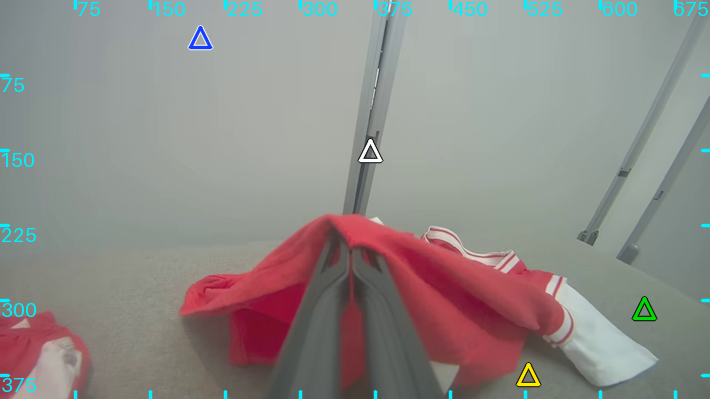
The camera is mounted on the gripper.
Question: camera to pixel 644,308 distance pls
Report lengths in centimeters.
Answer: About 36.7 cm from the camera.

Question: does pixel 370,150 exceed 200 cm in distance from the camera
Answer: No

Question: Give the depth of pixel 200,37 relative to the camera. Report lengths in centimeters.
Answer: 46.8 cm or so.

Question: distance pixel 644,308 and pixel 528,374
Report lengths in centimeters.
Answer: Looks like 28.9 cm.

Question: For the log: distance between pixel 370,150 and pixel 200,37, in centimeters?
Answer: It comes to 40.7 cm.

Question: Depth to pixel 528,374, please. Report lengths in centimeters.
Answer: The depth is 23.8 cm.

